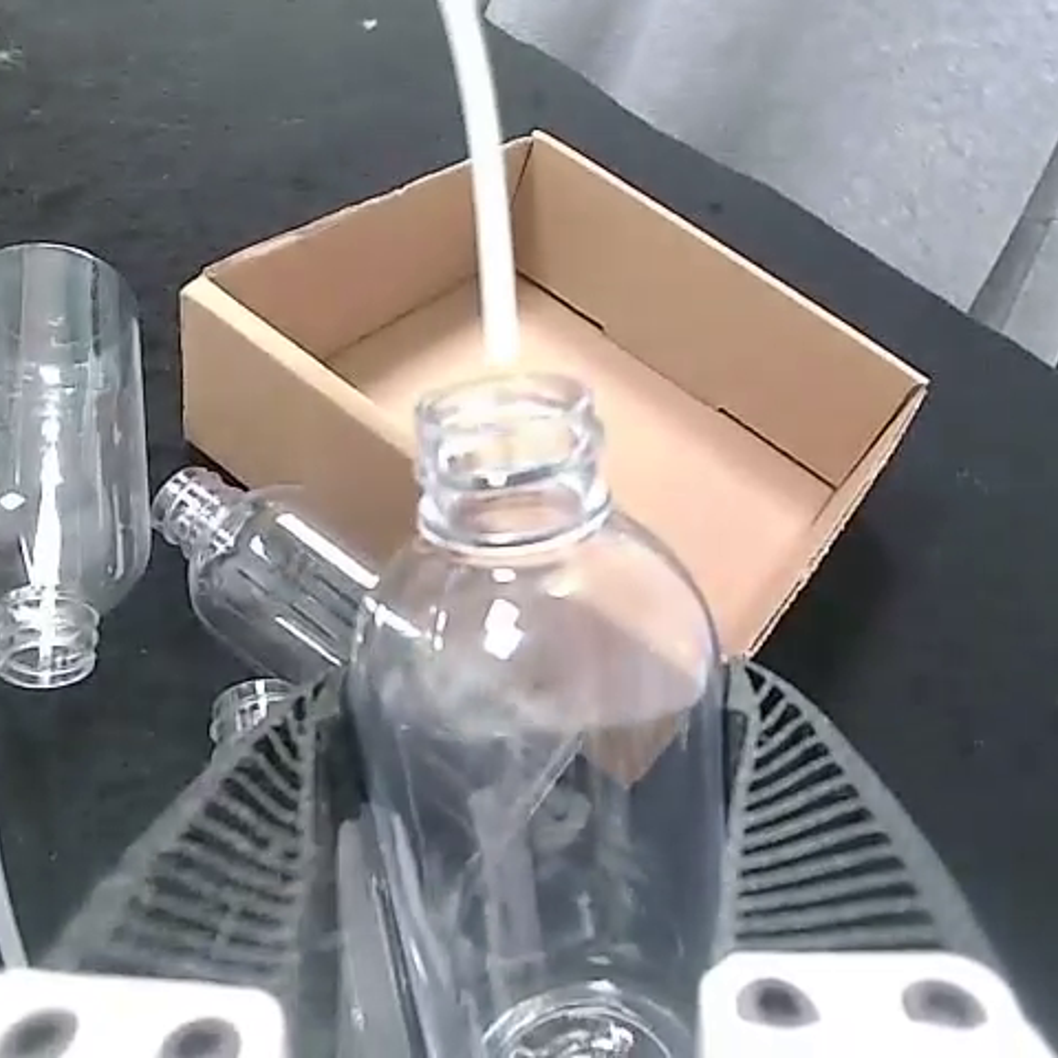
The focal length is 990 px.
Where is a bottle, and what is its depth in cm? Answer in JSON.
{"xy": [534, 682], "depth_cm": 10.5}
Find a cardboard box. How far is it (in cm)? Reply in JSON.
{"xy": [754, 413], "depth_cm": 33.3}
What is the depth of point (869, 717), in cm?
27.3
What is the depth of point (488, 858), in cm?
10.9
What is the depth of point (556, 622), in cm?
10.6
